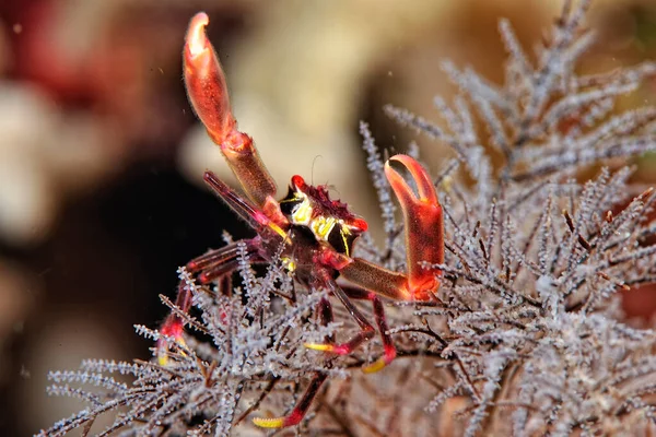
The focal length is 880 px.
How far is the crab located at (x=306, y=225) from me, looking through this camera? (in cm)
7.8 centimeters
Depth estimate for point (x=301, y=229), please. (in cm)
7.7 centimeters
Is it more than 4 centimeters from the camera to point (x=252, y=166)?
yes
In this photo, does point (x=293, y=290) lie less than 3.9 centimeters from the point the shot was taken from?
no
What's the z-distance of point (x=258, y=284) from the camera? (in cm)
7.0 centimeters
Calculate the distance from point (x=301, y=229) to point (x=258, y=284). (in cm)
0.9 centimeters
